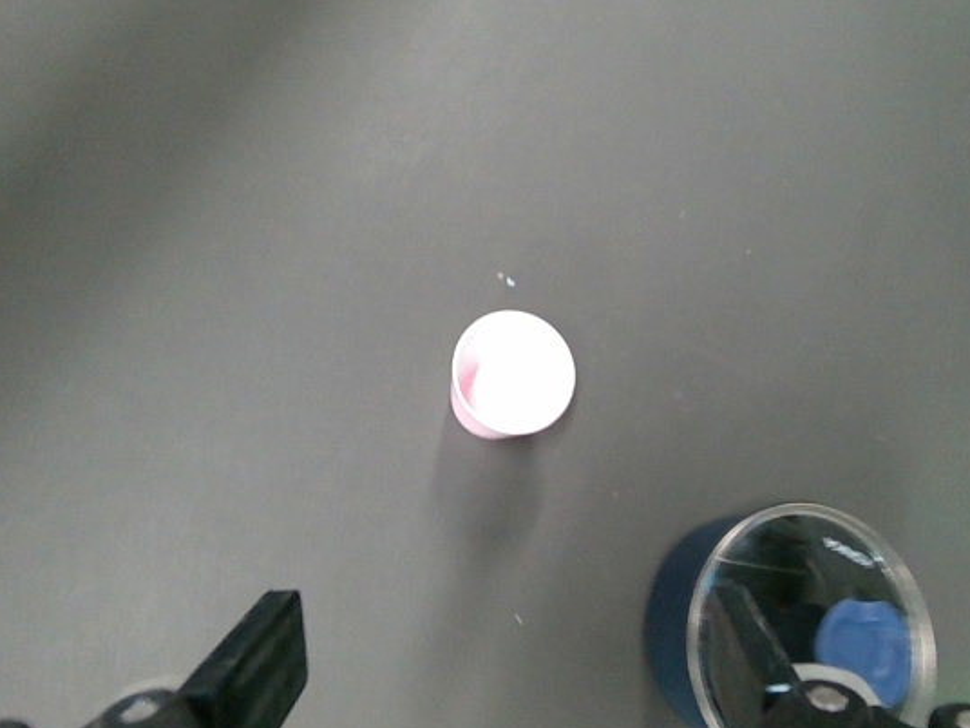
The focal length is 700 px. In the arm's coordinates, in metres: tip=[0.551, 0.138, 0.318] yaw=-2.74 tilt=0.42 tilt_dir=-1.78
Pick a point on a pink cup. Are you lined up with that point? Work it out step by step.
Pink cup: pixel (514, 370)
Where the gripper would land: (421, 584)
Error right in the image ≈ 0.057 m
Error up in the image ≈ 0.140 m
Image right, in the arm's axes = (cos(yaw), sin(yaw)) = (cos(-2.74), sin(-2.74)) = (-0.920, -0.391)
Image up, in the arm's axes = (-sin(yaw), cos(yaw)) = (0.391, -0.920)
Move = error right · image right + error up · image up = 0.057 · (-0.920, -0.391) + 0.140 · (0.391, -0.920) = (0.002, -0.151) m
New position = tip + move = (0.551, 0.138) + (0.002, -0.151) = (0.553, -0.013) m
Distance to move = √(0.002² + (-0.151)²) = 0.151 m
Lined up (within 0.02 m)? 0.151 ≥ 0.02, so no
